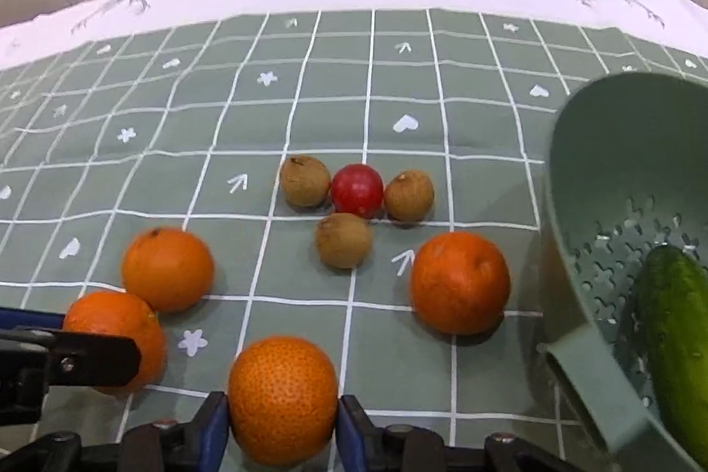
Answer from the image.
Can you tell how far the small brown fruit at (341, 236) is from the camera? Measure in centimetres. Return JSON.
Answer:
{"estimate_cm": 21}
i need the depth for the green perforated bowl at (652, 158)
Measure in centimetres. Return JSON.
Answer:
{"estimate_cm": 18}
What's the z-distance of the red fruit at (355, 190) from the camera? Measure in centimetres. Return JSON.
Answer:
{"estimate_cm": 23}
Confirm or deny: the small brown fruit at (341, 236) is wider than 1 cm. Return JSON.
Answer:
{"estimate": true}
